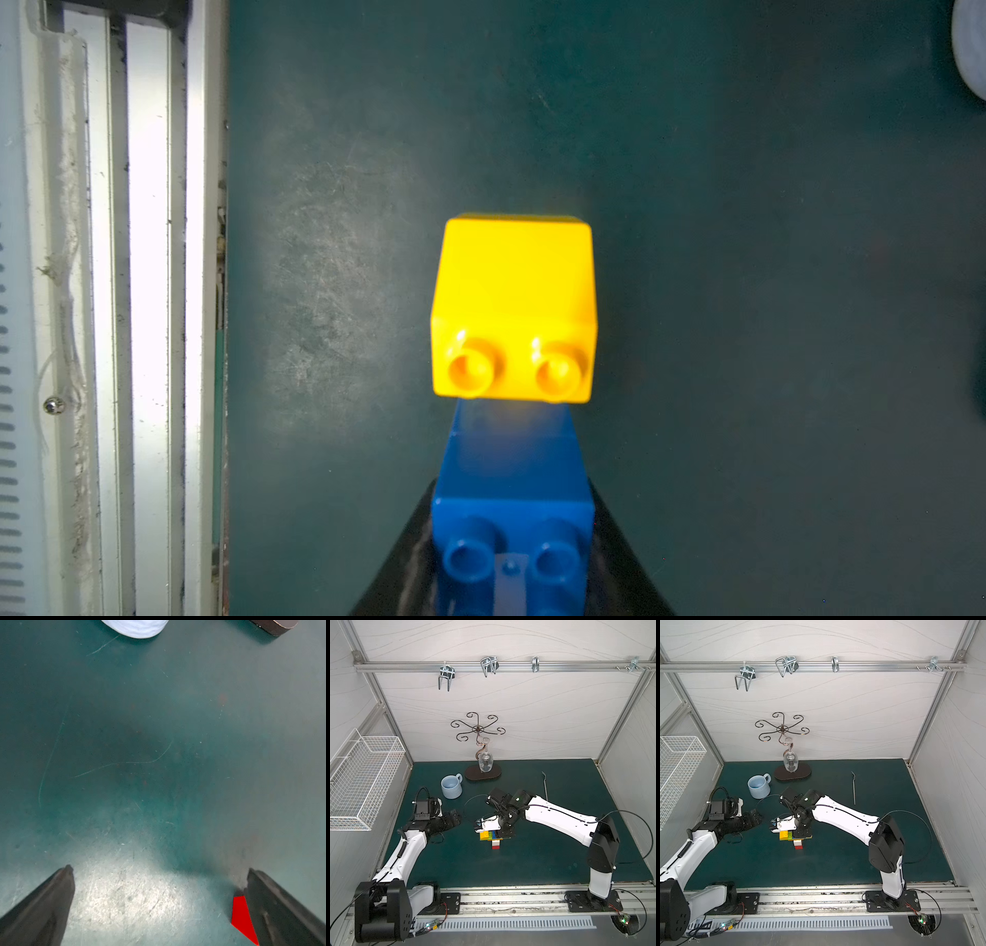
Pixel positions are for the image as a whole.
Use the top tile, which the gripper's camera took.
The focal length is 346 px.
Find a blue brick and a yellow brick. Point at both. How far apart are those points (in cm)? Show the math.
Blue brick: pixel (511, 481), depth ≈ 7.4 cm
Yellow brick: pixel (511, 310), depth ≈ 7.9 cm
Difference in the image plane ≈ 3.4 cm
Depth difference = 7.9 − 7.4 = 0.5 cm
Straight-line distance = √(difference in the image plane² + depth difference²) = √(3.4² + 0.5²) = 3.4 cm
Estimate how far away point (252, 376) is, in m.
0.218
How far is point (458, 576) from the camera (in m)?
0.065
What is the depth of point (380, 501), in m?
0.237
